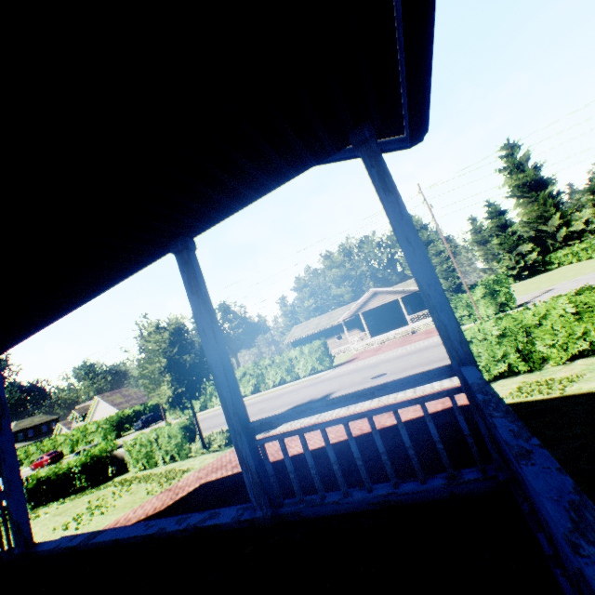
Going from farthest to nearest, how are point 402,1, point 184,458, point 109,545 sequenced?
point 184,458 → point 109,545 → point 402,1

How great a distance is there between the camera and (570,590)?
4.80 feet

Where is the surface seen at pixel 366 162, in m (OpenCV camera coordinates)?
(0.68, -1.32, 2.91)

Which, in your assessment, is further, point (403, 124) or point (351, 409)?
point (351, 409)

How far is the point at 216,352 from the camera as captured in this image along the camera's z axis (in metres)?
3.55

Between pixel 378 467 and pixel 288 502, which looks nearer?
pixel 288 502

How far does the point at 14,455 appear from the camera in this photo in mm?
5340

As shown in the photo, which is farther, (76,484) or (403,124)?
(76,484)

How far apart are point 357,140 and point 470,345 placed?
8.99m

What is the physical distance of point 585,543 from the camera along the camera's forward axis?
655mm

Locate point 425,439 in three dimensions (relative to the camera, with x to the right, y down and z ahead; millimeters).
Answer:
(2717, 3014, 6324)

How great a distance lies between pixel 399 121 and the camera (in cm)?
310

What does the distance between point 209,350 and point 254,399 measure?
26.1m

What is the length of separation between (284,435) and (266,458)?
0.39 meters

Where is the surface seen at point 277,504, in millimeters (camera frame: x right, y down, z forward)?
(-227, 2345, 3373)

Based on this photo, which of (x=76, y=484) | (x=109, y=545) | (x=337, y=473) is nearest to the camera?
(x=337, y=473)

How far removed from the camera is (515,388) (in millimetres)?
8211

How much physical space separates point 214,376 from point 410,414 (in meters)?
7.18

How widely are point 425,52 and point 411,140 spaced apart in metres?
1.14

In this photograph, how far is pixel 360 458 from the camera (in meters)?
2.97

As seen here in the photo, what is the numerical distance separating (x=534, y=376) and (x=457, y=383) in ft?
8.05

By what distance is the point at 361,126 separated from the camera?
2908 mm

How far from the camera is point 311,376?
28.2 metres
